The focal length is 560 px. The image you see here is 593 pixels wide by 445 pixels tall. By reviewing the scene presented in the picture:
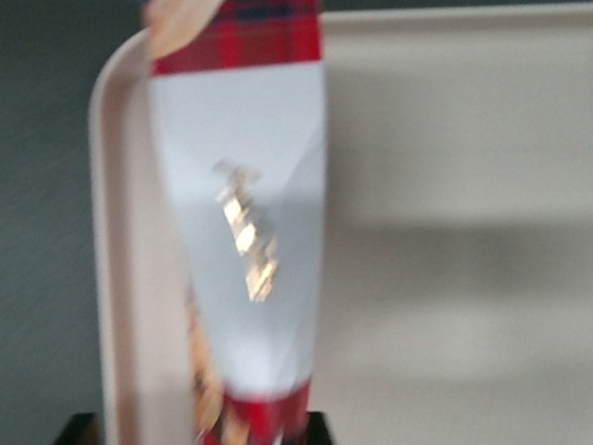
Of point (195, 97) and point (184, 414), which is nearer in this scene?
point (195, 97)

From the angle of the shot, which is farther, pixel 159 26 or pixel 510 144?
pixel 510 144

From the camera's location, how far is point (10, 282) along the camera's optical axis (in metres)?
0.20

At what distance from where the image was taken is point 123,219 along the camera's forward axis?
0.20 meters

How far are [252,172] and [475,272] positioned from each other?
0.13m

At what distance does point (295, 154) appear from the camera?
12.4 centimetres

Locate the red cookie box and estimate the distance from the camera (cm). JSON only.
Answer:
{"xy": [245, 213], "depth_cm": 12.1}

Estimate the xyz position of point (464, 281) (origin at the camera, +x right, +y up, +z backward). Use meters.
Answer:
(0.063, -0.023, -0.218)

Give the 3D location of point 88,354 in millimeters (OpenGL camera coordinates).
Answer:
(-80, -51, -206)

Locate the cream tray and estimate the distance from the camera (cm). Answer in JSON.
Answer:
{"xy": [490, 186], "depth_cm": 21.7}

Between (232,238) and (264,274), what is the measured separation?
0.034ft

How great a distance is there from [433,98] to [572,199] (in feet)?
0.21

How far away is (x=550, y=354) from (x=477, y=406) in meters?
0.03

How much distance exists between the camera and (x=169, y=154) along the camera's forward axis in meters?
0.12

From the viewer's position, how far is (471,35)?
21.5cm

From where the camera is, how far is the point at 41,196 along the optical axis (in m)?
0.20

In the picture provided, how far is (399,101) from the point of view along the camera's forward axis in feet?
0.70

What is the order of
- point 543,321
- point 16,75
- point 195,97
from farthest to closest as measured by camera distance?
1. point 543,321
2. point 16,75
3. point 195,97

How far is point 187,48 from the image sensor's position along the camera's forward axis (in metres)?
0.12
